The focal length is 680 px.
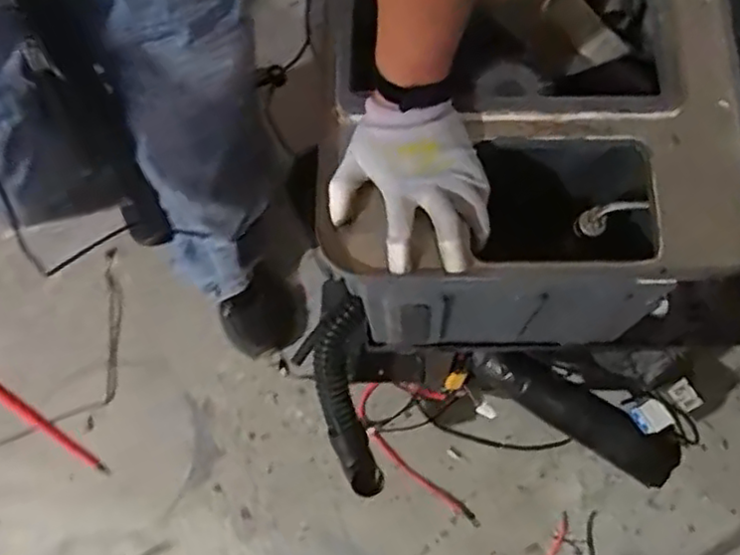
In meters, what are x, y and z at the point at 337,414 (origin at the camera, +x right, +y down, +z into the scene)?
(-0.042, 0.181, 0.907)

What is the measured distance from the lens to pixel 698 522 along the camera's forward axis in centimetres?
102.6

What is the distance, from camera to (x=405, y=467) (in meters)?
1.086

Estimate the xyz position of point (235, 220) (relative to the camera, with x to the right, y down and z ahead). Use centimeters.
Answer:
(-15.1, -6.4, 78.2)

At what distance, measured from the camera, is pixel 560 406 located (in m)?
0.906

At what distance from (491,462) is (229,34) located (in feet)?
2.547

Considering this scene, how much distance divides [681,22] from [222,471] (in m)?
0.899

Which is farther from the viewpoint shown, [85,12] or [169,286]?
[169,286]

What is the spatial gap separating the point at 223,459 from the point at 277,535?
148 mm

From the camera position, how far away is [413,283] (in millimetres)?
541

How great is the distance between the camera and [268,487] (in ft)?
3.580

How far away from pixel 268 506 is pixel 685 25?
88.0 cm

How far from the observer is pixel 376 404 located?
1109 mm

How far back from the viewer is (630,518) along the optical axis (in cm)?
104.0

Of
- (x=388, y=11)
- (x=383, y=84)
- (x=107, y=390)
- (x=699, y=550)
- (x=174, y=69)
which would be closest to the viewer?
(x=388, y=11)

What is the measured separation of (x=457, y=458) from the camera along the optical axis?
1.088 meters

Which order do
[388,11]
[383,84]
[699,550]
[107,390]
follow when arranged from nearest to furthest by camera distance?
[388,11] < [383,84] < [699,550] < [107,390]

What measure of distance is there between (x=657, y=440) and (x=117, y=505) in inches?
31.94

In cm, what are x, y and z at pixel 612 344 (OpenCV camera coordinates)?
(27.4, 7.6, 75.6)

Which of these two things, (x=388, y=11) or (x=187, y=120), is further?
(x=187, y=120)

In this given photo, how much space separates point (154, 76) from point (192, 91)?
0.032 meters

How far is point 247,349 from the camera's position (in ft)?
3.749
